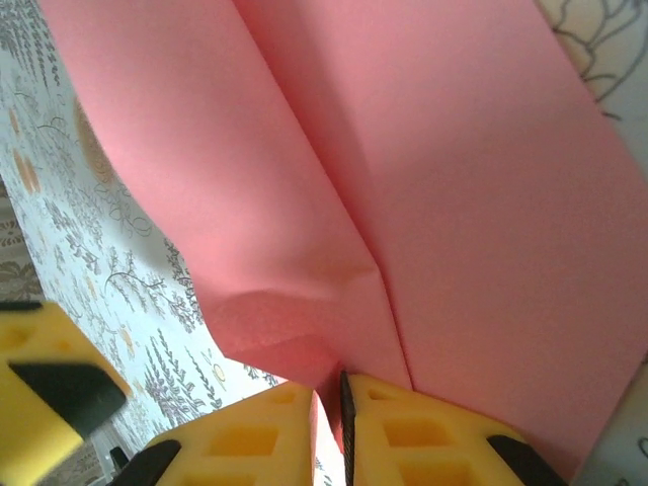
Prompt: Between pixel (34,408) and pixel (517,417), what's closest to the camera?
(a) pixel (517,417)
(b) pixel (34,408)
Response: (a)

Prompt: How far is the folded pink paper at (425,182) from where the picture was taken?
(a) 2.2 centimetres
(b) 6.4 centimetres
(c) 3.8 centimetres
Response: (b)

Prompt: Can you see whether pixel (237,66) or pixel (411,108) is farther from the camera?
(a) pixel (237,66)
(b) pixel (411,108)
Response: (a)

Prompt: Which object, pixel (341,176) or pixel (520,260), has more distance to the camera?
(a) pixel (520,260)
(b) pixel (341,176)
Response: (b)

